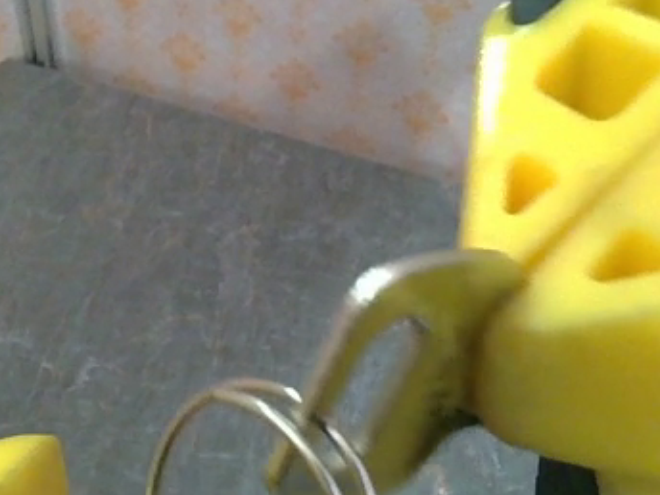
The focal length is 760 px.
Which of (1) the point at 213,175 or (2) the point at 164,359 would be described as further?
(1) the point at 213,175

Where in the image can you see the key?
(400, 371)

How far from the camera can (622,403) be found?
64 millimetres

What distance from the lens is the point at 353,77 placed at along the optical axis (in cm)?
78.9

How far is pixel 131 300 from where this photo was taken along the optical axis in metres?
0.592

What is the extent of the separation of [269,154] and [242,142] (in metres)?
0.034

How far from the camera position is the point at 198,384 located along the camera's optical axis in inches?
21.07

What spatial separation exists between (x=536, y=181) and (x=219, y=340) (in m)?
0.514

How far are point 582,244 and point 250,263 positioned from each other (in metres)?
0.581

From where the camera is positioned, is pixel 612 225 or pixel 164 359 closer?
pixel 612 225

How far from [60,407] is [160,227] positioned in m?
0.201

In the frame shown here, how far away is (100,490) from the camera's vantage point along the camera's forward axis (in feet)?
1.538

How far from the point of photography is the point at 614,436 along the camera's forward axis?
0.219ft

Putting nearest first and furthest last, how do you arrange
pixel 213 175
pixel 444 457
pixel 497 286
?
pixel 497 286 < pixel 444 457 < pixel 213 175

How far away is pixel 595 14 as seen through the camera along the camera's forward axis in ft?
0.253

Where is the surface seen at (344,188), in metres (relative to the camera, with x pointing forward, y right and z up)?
(0.730, 0.013, 0.057)

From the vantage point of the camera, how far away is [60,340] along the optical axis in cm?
55.4

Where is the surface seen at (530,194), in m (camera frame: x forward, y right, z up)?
(0.072, 0.019, 0.005)
